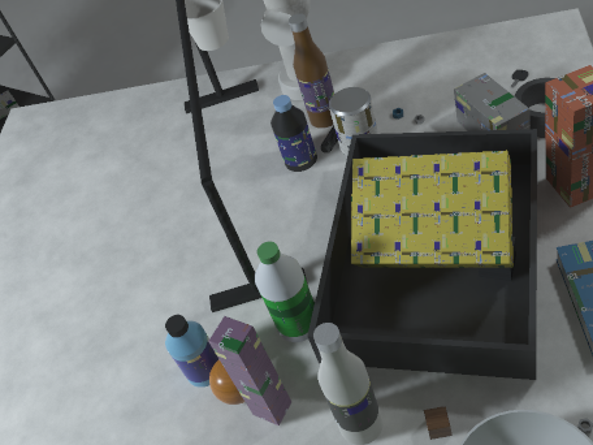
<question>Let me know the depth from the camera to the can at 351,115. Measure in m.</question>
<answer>1.28 metres.</answer>
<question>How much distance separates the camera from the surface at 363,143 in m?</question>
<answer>1.29 metres.</answer>
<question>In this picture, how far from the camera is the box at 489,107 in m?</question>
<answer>1.25 metres.</answer>
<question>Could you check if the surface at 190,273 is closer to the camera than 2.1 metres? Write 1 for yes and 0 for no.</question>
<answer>1</answer>
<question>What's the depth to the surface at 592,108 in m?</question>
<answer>1.04 metres.</answer>
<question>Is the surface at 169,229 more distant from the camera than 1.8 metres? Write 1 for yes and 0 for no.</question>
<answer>0</answer>
